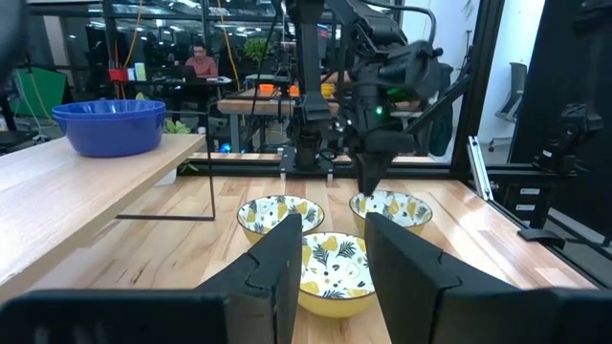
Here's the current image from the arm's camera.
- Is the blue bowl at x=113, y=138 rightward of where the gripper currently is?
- No
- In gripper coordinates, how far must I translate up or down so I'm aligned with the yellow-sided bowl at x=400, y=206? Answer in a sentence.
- For the arm to point straight at the yellow-sided bowl at x=400, y=206, its up/down shift in gripper coordinates is 16.9cm down.
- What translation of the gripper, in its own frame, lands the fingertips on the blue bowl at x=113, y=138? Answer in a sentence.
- Measured from the fingertips in the gripper's own frame, the blue bowl at x=113, y=138 lies 23.0cm left, 2.4cm down and 24.1cm forward.
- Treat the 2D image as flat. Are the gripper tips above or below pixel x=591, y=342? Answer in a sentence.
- In the 2D image, the gripper tips are above pixel x=591, y=342.
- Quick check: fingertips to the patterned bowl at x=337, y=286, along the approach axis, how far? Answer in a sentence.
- The along-axis distance from the fingertips to the patterned bowl at x=337, y=286 works out to 20.3cm.
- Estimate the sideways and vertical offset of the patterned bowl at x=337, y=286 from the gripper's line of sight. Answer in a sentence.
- Depth aside, aligning with the patterned bowl at x=337, y=286 needs a move of 2.4cm right and 19.4cm down.
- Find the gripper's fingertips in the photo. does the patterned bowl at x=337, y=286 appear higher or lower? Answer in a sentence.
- The patterned bowl at x=337, y=286 is lower in the photo.
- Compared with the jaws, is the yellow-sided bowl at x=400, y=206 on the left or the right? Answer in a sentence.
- Measured against the claw, the yellow-sided bowl at x=400, y=206 lies right.
